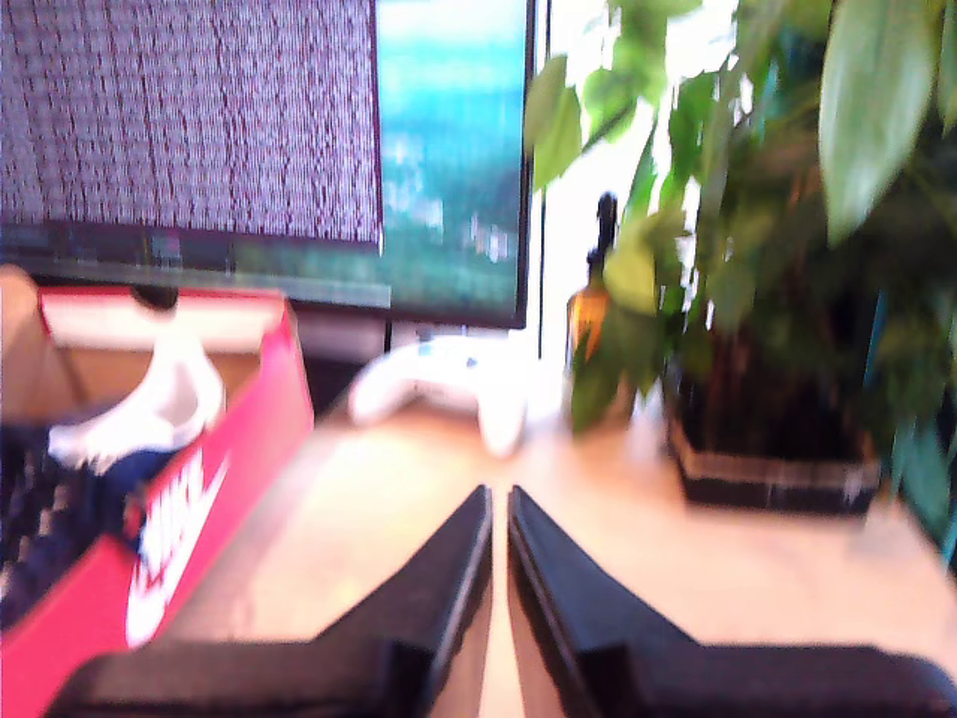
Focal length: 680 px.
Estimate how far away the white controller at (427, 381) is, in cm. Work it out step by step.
Physical size ≈ 14.6 cm
Opposite edges: (365, 367), (526, 404)
Apparent size = √((526 - 365)² + (404 - 367)²) = 165 px
Depth = focal length × physical size / apparent size = 680 × 14.6 / 165 = 60.2 cm
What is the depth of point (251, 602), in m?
0.397
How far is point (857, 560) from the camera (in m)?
0.423
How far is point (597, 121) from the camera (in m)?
0.451
